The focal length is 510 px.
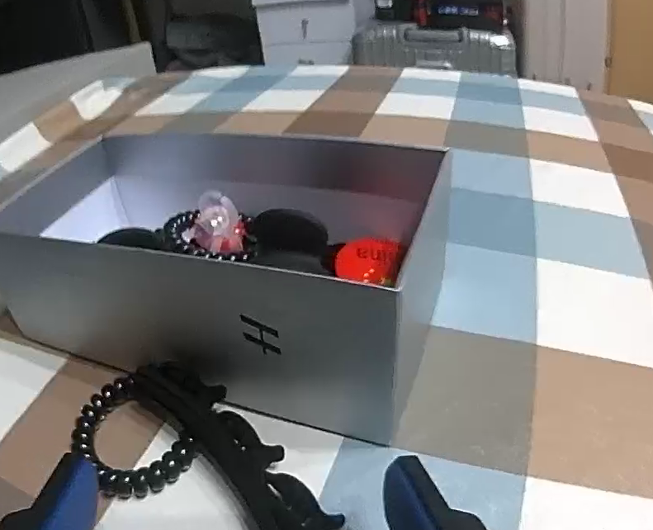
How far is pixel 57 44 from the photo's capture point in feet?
5.751

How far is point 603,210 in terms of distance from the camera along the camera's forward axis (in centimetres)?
28.1

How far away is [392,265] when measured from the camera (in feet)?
0.706

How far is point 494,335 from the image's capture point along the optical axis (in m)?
0.201

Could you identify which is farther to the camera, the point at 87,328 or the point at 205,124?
the point at 205,124

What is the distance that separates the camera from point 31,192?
211 mm

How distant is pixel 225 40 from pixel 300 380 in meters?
1.980

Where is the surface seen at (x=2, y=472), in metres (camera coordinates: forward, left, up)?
(0.152, 0.122, -0.077)

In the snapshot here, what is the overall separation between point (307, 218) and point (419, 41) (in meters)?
1.318

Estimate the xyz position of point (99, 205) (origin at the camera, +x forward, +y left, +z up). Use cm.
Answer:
(25.7, 12.2, 3.5)

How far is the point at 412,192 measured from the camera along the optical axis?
21.3cm

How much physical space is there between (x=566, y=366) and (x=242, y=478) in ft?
0.430

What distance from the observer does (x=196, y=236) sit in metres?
0.227

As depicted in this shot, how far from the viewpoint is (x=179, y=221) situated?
0.229 meters

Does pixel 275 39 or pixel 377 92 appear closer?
pixel 377 92

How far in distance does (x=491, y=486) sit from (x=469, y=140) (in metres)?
0.282

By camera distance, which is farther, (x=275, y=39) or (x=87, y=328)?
(x=275, y=39)

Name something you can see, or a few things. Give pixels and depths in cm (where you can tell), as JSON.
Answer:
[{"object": "red badge", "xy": [366, 259], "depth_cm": 21.4}, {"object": "silver open box", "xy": [197, 317], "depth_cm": 15.6}, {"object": "black spiral hair tie", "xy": [135, 432]}, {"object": "beaded bracelet", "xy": [218, 234]}, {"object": "black headband", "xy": [263, 482], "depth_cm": 13.7}]
